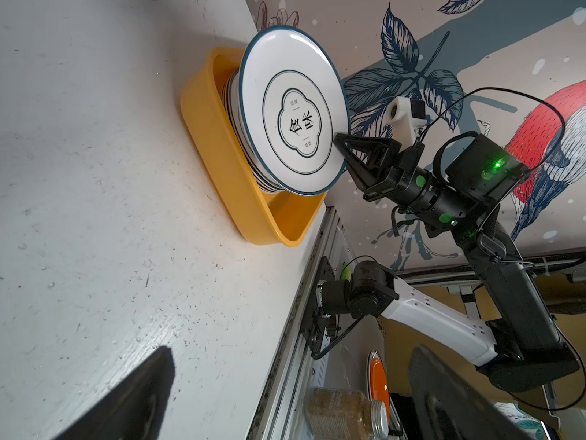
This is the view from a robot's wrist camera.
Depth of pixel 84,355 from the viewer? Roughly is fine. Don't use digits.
One hundred seventy-eight millimetres.

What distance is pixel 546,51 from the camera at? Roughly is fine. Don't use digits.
Four hundred fifty-eight millimetres.

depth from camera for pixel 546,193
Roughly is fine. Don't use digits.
Five hundred seventy-seven millimetres.

